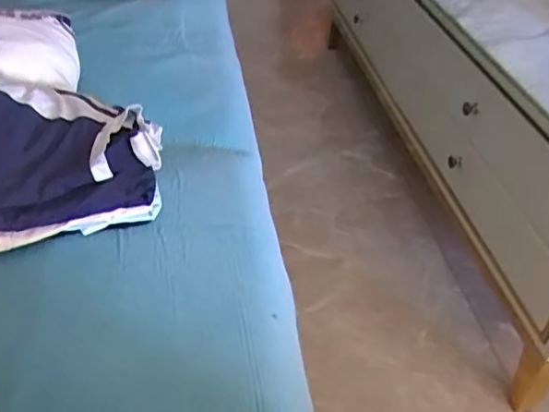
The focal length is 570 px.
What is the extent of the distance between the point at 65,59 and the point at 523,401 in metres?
0.92

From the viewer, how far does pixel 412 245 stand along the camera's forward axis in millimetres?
1258

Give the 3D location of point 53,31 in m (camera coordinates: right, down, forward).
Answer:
(-0.368, -0.289, 0.948)

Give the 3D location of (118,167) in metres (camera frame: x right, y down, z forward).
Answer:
(-0.178, -0.044, 0.652)

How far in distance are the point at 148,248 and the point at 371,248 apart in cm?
71.0

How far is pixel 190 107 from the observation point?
1137 millimetres

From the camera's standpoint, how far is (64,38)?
0.96 m

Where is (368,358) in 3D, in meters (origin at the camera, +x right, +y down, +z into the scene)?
(0.170, 0.276, 1.041)

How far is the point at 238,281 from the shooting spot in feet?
2.12

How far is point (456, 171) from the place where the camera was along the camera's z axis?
1.10m

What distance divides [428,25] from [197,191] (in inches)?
26.38

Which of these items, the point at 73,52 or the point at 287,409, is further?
the point at 73,52

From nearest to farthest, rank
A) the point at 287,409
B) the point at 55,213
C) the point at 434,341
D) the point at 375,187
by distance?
1. the point at 287,409
2. the point at 55,213
3. the point at 434,341
4. the point at 375,187

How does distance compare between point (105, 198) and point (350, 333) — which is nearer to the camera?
point (105, 198)

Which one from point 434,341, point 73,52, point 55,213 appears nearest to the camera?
point 55,213

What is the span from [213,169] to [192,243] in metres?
0.19

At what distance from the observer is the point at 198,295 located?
0.63 metres

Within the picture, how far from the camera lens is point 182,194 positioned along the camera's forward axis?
761mm

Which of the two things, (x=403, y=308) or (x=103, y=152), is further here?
(x=403, y=308)

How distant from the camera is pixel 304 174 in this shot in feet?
4.74

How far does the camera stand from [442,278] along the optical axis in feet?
3.83

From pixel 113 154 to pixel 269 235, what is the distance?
0.23m

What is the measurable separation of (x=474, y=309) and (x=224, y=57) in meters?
0.71
